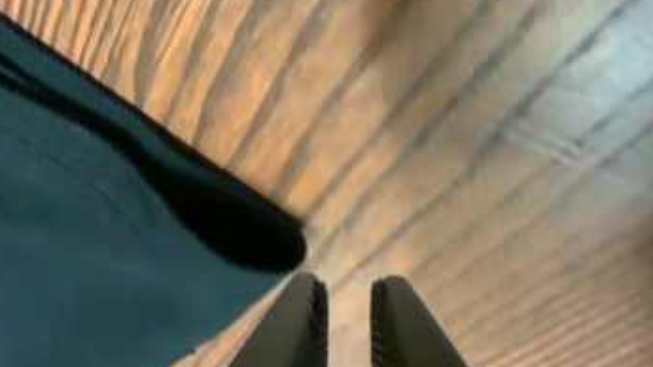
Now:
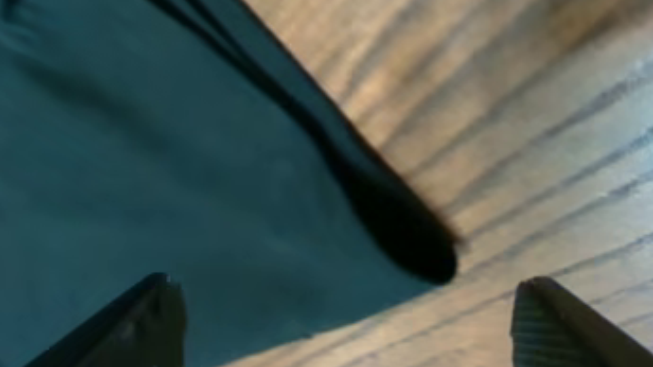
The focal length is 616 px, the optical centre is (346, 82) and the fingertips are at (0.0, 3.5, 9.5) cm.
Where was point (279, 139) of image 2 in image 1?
[90, 159]
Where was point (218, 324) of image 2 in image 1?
[107, 360]
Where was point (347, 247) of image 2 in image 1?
[183, 256]
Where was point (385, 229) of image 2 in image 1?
[212, 229]
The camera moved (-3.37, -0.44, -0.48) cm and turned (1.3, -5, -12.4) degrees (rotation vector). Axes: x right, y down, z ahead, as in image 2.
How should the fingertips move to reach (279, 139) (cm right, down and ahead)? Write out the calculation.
Same point in image 1: (90, 159)
Lens distortion: small
Without the rotation = (90, 159) rotated by (-1.3, 5, 12.4) degrees = (139, 121)
Disparity in x = 139 - 279 = -140 px
Pixels from centre = 139 - 346 = -207 px
Depth = (focal length * move right - pixels from centre * move ahead) / disparity = (616 * (-3.37) - (-207) * (-0.48)) / (-140) = (-2075.92 - 99.36) / (-140) = -2175.28 / (-140) = 15.5 cm
Right of the camera = (x - centre x) * depth / focal length = (279 - 346) * 15.5 / 616 = -1.7 cm
Down from the camera = (y - centre y) * depth / focal length = (139 - 82) * 15.5 / 616 = 1.4 cm
From the fingertips = (right, down, depth) - fingertips = (-1.7, 1.4, 15.5) - (0.0, 3.5, 9.5) = (-1.7, -2.1, 6.0) cm
Would closing now pinch that exact spot? no
